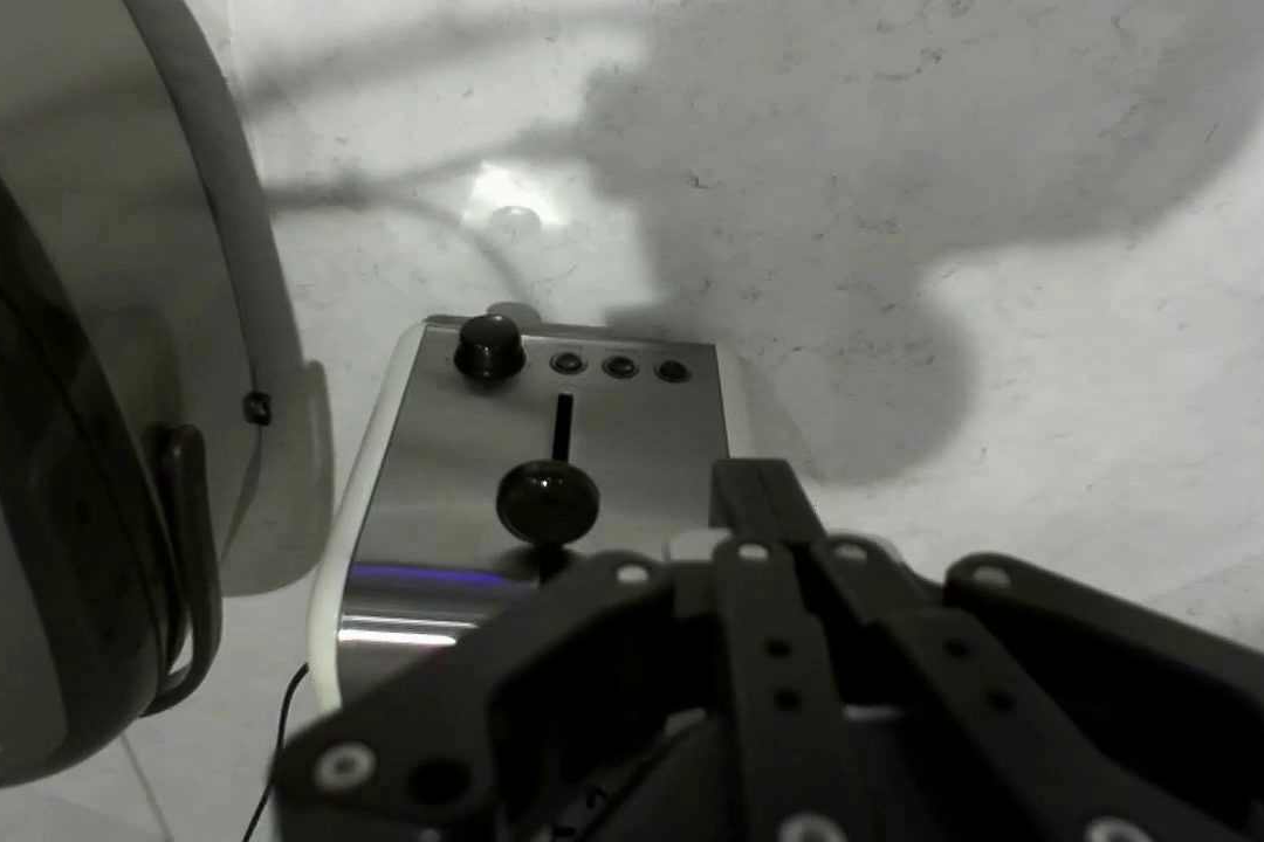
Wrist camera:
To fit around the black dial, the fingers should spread 28 mm.
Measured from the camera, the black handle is 322 mm away.
